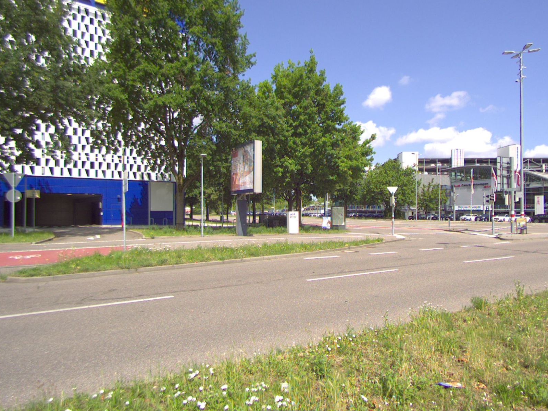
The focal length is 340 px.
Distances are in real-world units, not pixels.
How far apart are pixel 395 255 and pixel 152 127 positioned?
21.7 m

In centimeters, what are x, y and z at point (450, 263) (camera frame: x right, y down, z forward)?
(511, 160, 950)

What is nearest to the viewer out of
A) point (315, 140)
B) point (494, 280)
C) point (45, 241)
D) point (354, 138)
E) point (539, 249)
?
point (494, 280)

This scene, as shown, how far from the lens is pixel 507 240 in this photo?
56.9 ft

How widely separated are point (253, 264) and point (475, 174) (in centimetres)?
7883

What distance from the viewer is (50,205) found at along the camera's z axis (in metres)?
39.5

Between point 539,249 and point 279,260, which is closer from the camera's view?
point 279,260

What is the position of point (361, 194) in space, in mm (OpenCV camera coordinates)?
(19190, -2339, 73060)

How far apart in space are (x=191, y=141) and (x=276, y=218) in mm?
16372

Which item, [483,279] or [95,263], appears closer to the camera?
[483,279]

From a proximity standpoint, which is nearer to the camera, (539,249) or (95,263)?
(95,263)

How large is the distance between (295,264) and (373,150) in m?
26.6

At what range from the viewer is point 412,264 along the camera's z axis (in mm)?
9547

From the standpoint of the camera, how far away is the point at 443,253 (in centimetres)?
1223

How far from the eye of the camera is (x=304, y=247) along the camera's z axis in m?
13.5

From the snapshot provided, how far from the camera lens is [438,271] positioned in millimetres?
8112

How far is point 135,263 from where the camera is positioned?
31.3 ft

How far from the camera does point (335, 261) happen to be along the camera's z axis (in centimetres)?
1036

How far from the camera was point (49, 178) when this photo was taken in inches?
1274

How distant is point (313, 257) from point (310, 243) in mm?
3113

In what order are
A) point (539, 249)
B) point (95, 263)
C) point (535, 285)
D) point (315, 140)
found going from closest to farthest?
1. point (535, 285)
2. point (95, 263)
3. point (539, 249)
4. point (315, 140)

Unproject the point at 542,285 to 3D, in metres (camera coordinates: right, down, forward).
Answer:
(5.15, 1.48, 6.25)

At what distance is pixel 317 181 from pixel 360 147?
19.1ft
